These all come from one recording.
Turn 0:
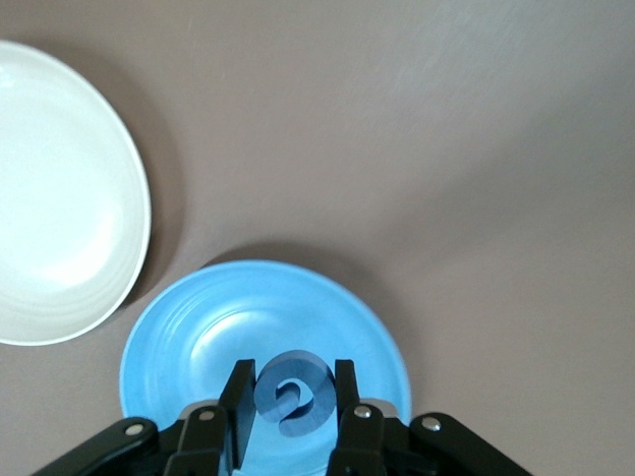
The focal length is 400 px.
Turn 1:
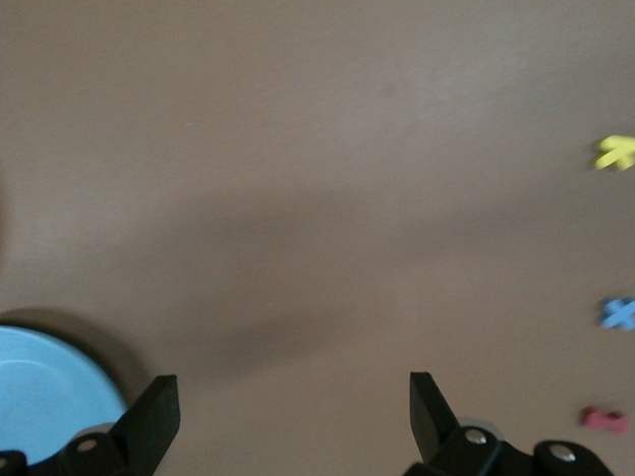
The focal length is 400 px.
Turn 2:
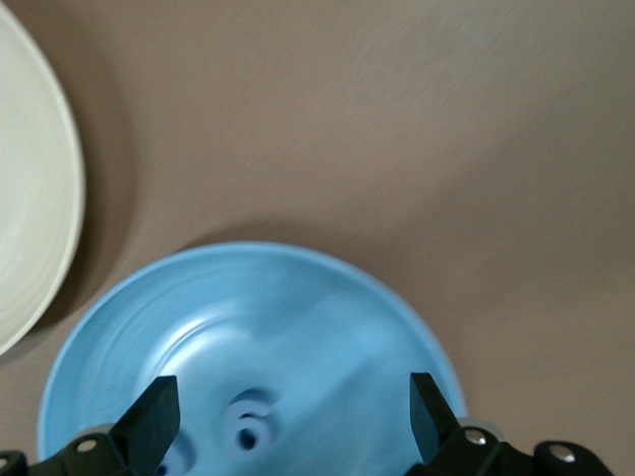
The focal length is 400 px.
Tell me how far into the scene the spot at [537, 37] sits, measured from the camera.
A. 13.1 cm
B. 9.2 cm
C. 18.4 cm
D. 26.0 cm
C
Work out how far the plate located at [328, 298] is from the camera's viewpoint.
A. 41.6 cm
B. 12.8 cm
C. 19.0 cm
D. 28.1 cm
C
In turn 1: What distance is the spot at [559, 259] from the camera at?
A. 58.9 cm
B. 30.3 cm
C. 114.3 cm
B
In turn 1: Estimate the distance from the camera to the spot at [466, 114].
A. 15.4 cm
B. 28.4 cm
B
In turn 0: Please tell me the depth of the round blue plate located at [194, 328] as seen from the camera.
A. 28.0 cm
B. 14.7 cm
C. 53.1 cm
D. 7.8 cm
A
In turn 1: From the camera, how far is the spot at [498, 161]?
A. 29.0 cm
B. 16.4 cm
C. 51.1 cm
A
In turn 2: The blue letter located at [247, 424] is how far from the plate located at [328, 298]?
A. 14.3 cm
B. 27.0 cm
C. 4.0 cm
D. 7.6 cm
D
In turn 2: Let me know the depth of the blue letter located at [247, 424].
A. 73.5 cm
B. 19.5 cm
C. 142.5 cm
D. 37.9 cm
B
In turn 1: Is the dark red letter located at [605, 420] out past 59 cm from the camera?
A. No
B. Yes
A
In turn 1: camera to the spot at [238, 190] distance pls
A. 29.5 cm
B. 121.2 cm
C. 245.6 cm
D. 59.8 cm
A
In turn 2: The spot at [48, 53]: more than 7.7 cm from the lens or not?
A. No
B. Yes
B
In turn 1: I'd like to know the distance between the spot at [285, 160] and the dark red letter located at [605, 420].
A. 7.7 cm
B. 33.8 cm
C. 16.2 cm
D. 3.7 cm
B
